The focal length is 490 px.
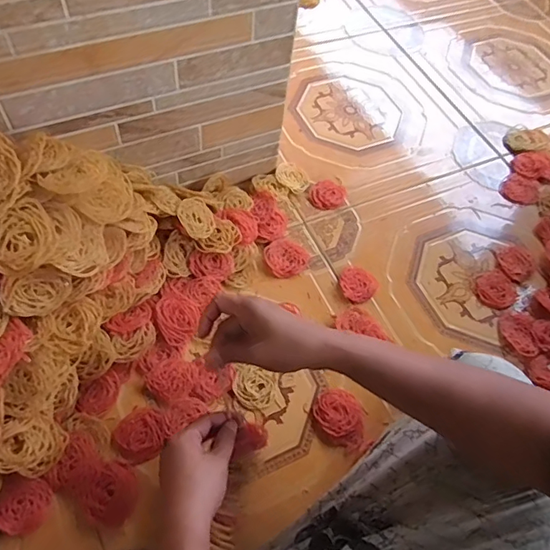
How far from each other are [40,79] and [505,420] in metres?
0.555

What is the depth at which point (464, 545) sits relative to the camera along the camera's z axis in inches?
17.29

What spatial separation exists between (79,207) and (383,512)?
41.5 centimetres

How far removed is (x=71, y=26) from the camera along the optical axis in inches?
18.76

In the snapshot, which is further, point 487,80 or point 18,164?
point 487,80

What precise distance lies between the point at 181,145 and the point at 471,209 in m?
0.477

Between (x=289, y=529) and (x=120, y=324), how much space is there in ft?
1.004

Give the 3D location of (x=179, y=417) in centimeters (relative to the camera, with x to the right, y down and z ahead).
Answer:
(-11.4, 17.0, 58.8)

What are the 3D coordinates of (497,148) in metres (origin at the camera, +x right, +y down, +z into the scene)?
(0.402, -0.230, 0.895)

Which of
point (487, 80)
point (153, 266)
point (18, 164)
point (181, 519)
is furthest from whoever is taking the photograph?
point (487, 80)

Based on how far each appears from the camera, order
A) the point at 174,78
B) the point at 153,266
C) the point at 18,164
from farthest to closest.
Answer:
the point at 153,266, the point at 174,78, the point at 18,164

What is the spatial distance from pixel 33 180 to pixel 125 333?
224mm

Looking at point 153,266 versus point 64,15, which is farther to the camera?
point 153,266

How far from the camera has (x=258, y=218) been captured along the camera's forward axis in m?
0.736

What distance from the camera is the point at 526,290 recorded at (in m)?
0.721

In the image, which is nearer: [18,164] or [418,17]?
[18,164]

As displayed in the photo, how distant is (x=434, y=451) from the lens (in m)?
0.489

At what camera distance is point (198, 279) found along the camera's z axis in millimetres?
668

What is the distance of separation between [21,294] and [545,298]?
67.7cm

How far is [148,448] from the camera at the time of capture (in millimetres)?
566

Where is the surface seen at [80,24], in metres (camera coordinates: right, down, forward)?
(-0.191, -0.247, 0.480)

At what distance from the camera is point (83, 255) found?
1.546 ft

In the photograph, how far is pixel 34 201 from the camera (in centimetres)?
44.8
